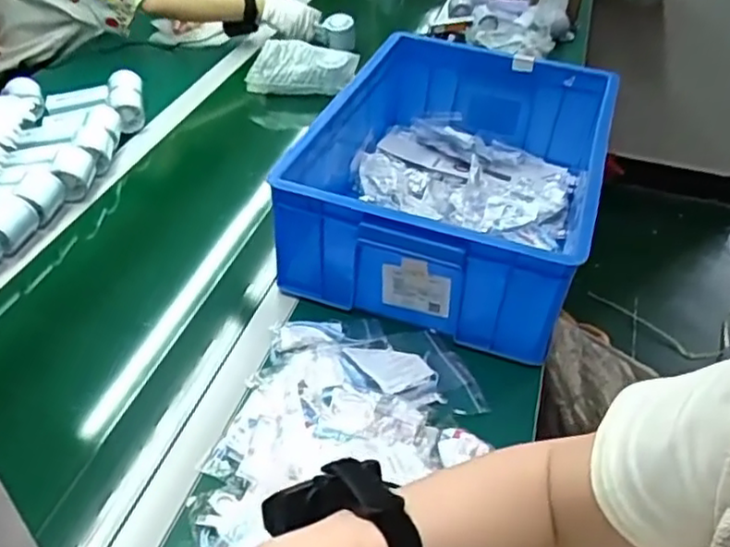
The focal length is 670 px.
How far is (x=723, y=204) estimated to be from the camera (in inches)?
83.88

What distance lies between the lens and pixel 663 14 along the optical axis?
1711 mm

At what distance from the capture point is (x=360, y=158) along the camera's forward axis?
97.0 centimetres

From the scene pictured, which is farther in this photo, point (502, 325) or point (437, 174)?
point (437, 174)

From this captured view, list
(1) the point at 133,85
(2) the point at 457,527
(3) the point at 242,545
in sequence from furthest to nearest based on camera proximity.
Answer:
1. (1) the point at 133,85
2. (3) the point at 242,545
3. (2) the point at 457,527

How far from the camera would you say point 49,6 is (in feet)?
4.09

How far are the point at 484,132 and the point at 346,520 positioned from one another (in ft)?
2.62

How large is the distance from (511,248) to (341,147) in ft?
1.20

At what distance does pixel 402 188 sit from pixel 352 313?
24.7cm

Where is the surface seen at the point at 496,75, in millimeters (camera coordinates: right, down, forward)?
(190, -286, 967)

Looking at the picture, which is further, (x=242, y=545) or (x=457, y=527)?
(x=242, y=545)

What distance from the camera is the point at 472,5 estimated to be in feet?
4.58

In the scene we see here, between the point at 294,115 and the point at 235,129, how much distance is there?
0.470 feet

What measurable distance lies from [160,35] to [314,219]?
30.64 inches

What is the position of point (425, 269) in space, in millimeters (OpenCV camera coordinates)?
(65, -4, 723)

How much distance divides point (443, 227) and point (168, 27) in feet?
2.96

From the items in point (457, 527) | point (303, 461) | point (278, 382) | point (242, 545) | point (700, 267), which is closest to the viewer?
point (457, 527)

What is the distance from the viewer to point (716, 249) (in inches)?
79.41

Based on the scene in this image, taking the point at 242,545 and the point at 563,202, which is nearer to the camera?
the point at 242,545

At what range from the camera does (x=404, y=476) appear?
600mm

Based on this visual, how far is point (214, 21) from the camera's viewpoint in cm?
130.0

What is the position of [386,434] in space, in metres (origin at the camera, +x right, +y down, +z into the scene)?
(0.021, 0.154, 0.640)

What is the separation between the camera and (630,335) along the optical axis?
72.96 inches
